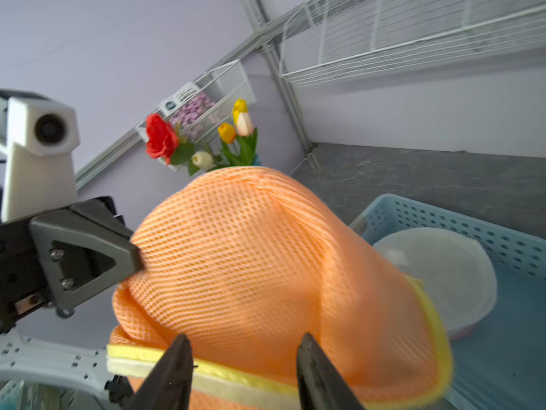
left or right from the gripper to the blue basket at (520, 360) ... right
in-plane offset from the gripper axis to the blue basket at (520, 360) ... 33.5 centimeters right; 19.5 centimeters down
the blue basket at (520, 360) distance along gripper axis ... 12.7 centimeters
